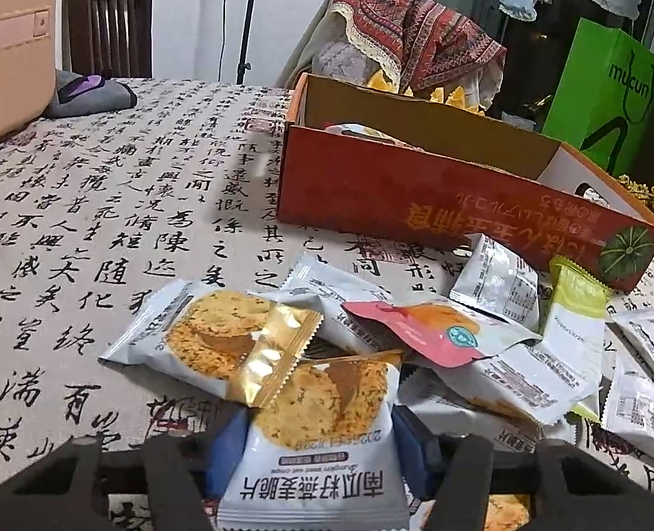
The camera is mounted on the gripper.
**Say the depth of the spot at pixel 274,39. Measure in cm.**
It's 164 centimeters away.

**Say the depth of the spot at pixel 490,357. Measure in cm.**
It's 18 centimeters away.

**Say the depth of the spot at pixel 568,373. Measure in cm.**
It's 18 centimeters away.

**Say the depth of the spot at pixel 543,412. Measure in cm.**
It's 15 centimeters away.

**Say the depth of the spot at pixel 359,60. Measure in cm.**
It's 109 centimeters away.

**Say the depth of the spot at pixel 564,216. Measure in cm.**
It's 29 centimeters away.

